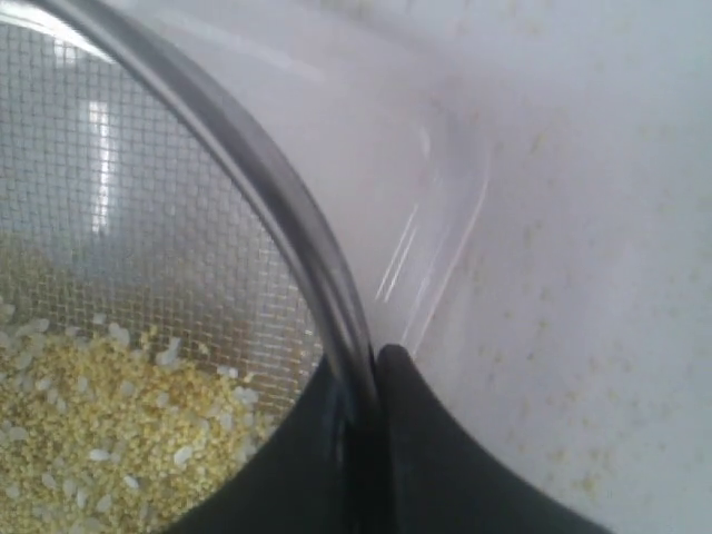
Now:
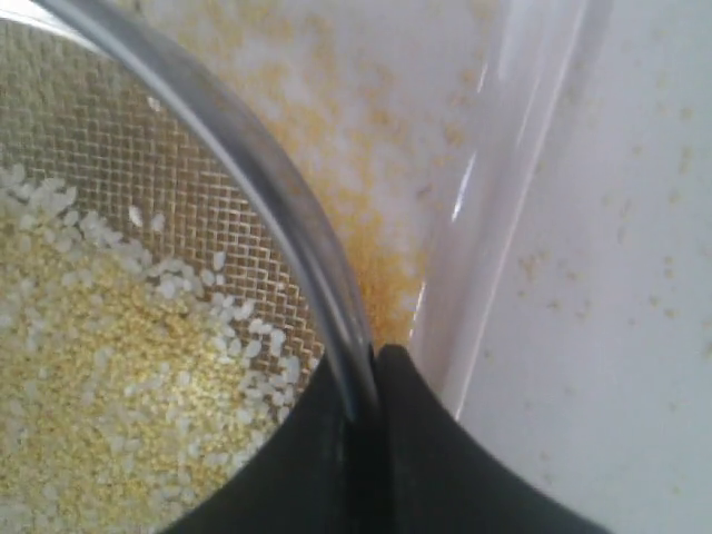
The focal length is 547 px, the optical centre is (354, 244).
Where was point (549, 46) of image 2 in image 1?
[450, 231]
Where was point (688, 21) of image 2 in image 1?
[548, 234]
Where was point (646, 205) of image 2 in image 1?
[508, 359]
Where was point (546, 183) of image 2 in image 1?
[437, 330]
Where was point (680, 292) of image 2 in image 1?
[527, 429]
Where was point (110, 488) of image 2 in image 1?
out of view
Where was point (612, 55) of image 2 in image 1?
[493, 246]
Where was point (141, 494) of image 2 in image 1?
out of view
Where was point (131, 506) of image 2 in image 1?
out of view
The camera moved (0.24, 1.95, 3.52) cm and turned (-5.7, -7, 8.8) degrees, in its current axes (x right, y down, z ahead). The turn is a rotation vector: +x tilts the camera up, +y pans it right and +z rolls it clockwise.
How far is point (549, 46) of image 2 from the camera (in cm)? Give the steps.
Match in image 1: (450, 231)
Lens distortion: small
Corrected for the turn = (450, 231) rotated by (5.7, 7, -8.8) degrees = (514, 155)
Disparity in y = 155 - 46 = 109 px
Pixels from centre = 155 - 244 = -89 px
Depth = (focal length * move down - pixels from centre * move ahead) / disparity = (547 * 1.95 - (-89) * 3.52) / 109 = (1066.65 - (-313.28)) / 109 = 1379.93 / 109 = 12.7 cm
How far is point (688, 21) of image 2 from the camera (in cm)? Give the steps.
Match in image 1: (548, 234)
Lens distortion: small
Corrected for the turn = (548, 234) rotated by (5.7, 7, -8.8) degrees = (621, 141)
Disparity in y = 141 - 21 = 120 px
Pixels from centre = 141 - 244 = -103 px
Depth = (focal length * move down - pixels from centre * move ahead) / disparity = (547 * 1.95 - (-103) * 3.52) / 120 = (1066.65 - (-362.56)) / 120 = 1429.21 / 120 = 11.9 cm
